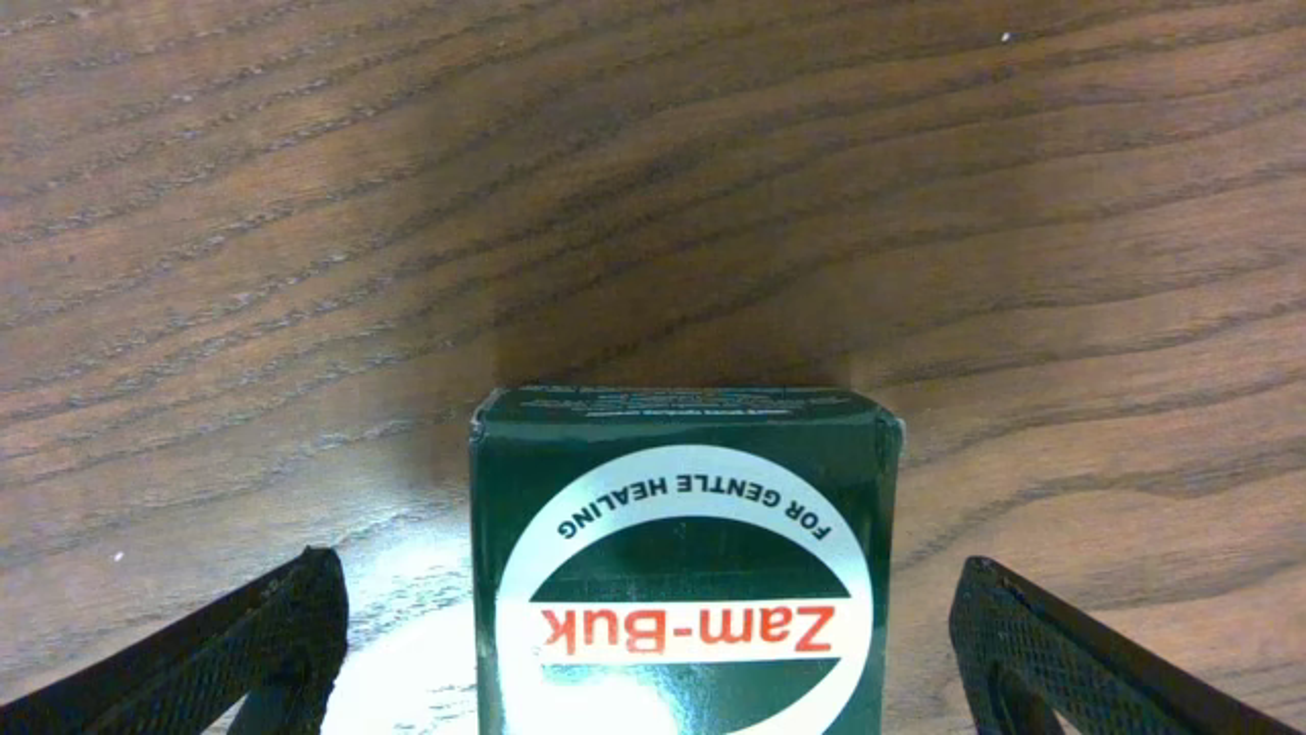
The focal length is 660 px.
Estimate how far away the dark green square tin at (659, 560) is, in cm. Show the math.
Actual size: about 6.0 cm
Edge pixels: (474, 560), (888, 560)
Apparent size = 888 - 474 = 414 px
Depth = focal length * actual size / apparent size = 660 * 6.0 / 414 = 9.6 cm
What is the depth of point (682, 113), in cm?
11.2
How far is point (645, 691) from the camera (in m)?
0.097
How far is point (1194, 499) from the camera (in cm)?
12.5
